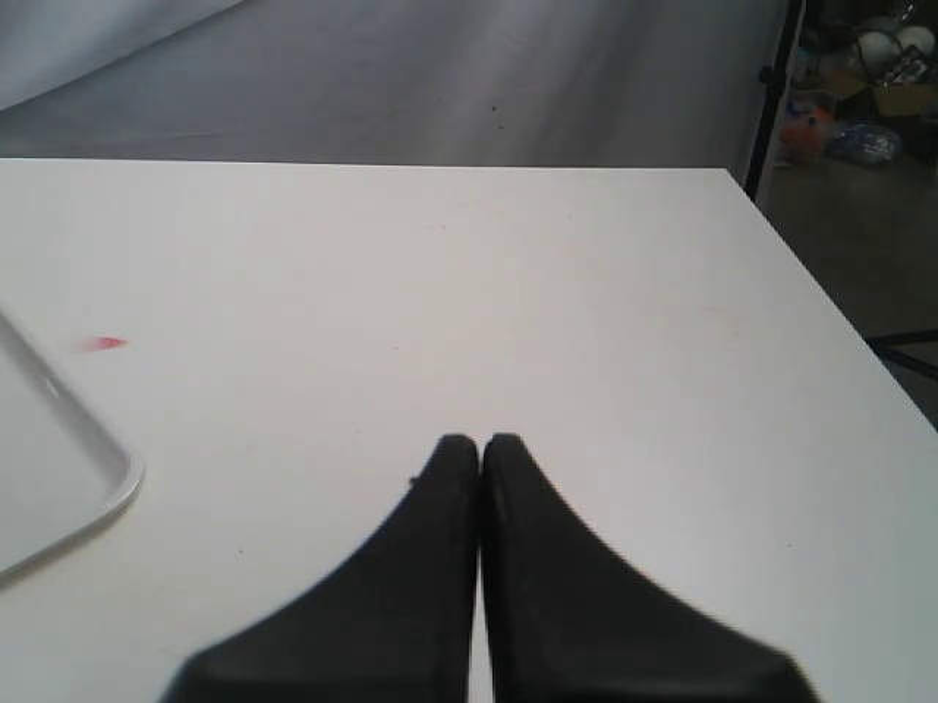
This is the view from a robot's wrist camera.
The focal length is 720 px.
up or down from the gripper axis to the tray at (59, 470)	Down.
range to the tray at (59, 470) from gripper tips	34 centimetres.
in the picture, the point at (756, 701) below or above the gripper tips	Below.
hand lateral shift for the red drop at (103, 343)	Left by 23 centimetres.
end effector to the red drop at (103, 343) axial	34 centimetres.
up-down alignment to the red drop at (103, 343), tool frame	Down by 10 centimetres.
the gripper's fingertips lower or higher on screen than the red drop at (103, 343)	Lower.
